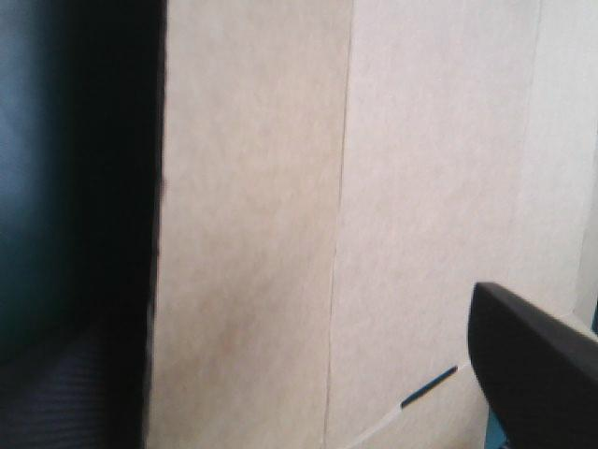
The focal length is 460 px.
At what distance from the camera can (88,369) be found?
96mm

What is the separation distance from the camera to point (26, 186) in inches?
3.98

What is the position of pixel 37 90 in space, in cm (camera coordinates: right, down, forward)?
(-5.5, -2.4, 10.0)

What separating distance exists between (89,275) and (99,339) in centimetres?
1.9

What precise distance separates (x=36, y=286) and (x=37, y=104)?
0.133 ft

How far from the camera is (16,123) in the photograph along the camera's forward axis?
9.8 centimetres

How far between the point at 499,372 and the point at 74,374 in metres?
0.090

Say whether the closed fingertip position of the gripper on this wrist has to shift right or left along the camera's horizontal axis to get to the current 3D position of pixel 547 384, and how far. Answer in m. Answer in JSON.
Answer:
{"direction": "right", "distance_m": 0.045}

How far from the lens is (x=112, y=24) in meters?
0.108

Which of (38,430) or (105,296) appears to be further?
(105,296)

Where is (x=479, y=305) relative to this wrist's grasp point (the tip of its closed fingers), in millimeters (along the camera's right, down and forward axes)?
(43, -6, -7)

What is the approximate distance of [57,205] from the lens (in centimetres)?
10.6

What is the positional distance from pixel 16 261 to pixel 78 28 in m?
0.053

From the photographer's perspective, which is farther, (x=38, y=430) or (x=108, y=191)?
(x=108, y=191)

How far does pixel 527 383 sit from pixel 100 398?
8.9 cm

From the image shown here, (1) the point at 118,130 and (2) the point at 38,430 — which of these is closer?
(2) the point at 38,430

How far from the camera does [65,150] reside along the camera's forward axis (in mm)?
105

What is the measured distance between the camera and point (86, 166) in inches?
4.27

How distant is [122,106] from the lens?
11.2 centimetres

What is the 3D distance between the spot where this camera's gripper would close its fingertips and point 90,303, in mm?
52

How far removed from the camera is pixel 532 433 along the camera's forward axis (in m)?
0.093

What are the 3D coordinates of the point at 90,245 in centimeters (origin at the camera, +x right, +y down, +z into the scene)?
(-4.9, 1.1, 11.2)

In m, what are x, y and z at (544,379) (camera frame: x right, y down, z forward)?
(0.047, 0.034, 0.088)
